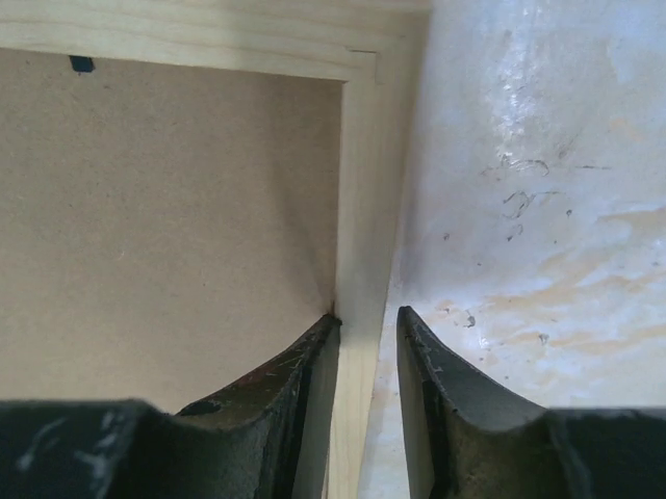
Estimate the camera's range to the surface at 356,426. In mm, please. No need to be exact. The depth is 205 millimeters.
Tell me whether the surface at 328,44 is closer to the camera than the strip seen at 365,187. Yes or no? yes
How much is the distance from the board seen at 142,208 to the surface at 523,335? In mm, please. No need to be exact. Approximately 134 millimeters.
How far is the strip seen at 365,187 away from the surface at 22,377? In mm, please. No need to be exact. roughly 166 millimeters
